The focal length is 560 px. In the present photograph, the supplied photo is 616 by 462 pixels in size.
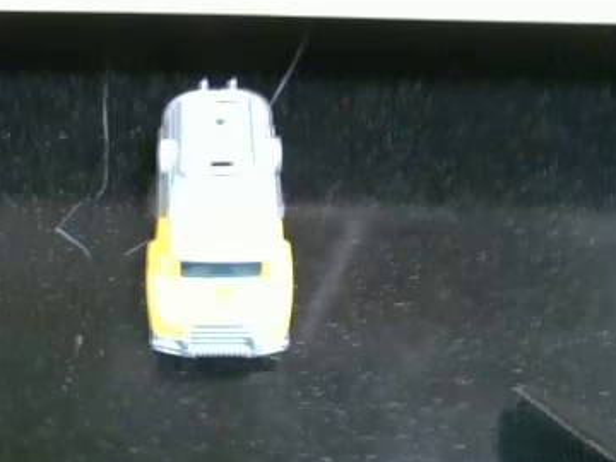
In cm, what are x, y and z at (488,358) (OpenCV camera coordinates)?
(7.9, 5.7, 26.6)

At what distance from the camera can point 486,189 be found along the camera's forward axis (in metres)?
0.32

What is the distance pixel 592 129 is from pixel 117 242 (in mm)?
278

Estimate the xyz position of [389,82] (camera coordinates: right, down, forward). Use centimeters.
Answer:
(4.7, -8.9, 35.1)

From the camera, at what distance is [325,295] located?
0.880ft

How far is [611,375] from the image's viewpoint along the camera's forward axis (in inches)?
10.74

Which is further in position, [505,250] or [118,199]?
[505,250]

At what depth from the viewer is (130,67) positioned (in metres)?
0.33

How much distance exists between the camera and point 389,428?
0.790ft

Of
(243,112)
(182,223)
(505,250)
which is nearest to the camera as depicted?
(182,223)

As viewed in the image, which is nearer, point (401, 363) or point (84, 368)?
point (84, 368)

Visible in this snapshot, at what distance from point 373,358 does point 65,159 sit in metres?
0.19

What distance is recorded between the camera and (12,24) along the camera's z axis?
1.075ft

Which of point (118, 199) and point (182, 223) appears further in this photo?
point (118, 199)

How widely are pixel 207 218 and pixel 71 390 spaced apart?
9.9cm

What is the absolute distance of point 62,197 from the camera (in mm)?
270

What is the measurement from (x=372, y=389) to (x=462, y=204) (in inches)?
4.57

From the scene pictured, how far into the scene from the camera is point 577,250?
1.007ft

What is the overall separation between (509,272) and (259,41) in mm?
199

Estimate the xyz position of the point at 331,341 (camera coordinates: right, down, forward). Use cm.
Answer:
(0.9, 5.0, 25.6)

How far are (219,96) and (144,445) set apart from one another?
147 millimetres

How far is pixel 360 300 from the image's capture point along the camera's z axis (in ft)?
0.89

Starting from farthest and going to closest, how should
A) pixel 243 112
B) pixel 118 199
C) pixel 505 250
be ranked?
pixel 505 250 > pixel 118 199 > pixel 243 112
